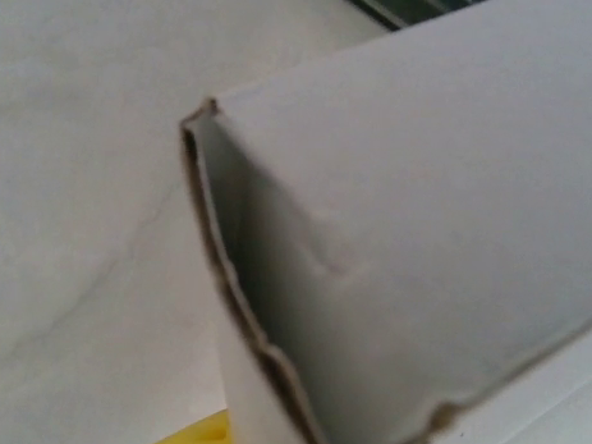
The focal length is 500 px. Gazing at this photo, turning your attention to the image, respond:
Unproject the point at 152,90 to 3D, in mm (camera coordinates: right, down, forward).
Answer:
(-80, -73, 280)

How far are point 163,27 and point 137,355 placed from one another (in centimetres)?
18.4

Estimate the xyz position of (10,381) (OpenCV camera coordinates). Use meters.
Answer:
(-0.138, 0.077, 0.228)

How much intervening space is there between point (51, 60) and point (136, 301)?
13.5 centimetres

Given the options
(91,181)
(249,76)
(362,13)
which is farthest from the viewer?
(362,13)

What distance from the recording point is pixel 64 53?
26.4 centimetres

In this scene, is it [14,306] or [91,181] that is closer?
[14,306]

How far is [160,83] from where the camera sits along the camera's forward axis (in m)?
0.282

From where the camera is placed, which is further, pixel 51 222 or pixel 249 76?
pixel 249 76

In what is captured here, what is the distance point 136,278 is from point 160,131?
83mm

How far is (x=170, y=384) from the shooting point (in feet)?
0.844

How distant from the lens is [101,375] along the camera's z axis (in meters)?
0.245

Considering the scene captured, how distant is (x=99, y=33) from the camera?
0.895 ft

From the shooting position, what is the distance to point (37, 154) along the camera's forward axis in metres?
0.250

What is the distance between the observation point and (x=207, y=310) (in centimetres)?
27.1

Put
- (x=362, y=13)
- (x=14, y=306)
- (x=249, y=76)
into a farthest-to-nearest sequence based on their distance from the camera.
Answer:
(x=362, y=13) → (x=249, y=76) → (x=14, y=306)

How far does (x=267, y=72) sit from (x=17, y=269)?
7.11 inches

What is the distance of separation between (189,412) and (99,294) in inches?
3.10

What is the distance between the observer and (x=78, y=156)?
0.846 ft

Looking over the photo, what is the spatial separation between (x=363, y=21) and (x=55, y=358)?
27.9 centimetres

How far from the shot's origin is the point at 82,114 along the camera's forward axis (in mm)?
262

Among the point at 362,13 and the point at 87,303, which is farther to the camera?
the point at 362,13

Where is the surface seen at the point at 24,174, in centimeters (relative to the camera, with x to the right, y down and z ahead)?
(-13.7, -2.4, 24.6)
